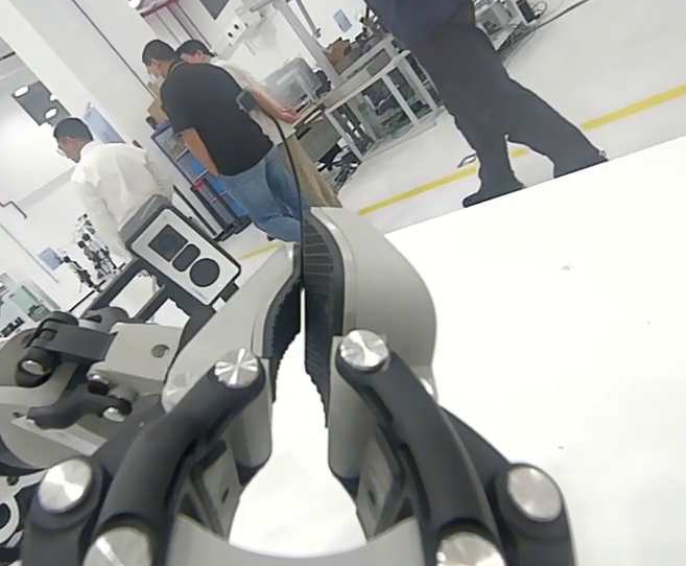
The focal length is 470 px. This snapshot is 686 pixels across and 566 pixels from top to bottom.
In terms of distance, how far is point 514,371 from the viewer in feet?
1.250

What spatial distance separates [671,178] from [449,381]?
0.265 m

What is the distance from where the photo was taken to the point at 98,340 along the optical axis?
0.155 m

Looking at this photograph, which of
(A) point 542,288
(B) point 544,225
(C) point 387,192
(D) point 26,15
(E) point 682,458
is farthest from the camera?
(D) point 26,15

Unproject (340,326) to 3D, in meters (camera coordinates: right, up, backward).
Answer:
(-0.001, -0.009, -0.103)

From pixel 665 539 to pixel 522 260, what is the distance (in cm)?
26.9

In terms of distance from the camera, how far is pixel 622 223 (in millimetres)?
427

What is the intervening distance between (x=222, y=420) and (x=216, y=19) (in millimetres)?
7057

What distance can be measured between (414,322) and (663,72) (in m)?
2.611

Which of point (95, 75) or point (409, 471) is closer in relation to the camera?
point (409, 471)

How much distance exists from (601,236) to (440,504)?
1.400 ft

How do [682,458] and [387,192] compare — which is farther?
[387,192]

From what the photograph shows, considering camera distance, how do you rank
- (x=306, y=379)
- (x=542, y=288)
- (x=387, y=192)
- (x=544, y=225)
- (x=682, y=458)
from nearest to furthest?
(x=682, y=458) < (x=542, y=288) < (x=544, y=225) < (x=306, y=379) < (x=387, y=192)

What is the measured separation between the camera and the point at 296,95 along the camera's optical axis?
4206 mm

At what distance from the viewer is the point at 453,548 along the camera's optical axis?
0.063 meters

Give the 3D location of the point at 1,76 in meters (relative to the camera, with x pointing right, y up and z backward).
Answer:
(-4.681, 2.821, -5.667)

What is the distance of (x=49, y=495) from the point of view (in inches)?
2.63

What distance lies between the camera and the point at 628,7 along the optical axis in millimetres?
2923

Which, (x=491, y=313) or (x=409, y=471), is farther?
(x=491, y=313)

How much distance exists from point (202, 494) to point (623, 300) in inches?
14.45

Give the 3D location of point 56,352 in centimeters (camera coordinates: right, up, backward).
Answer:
(-10.1, -2.4, -15.6)

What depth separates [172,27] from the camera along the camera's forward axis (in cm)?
608.4

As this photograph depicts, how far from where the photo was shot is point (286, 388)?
22.59 inches
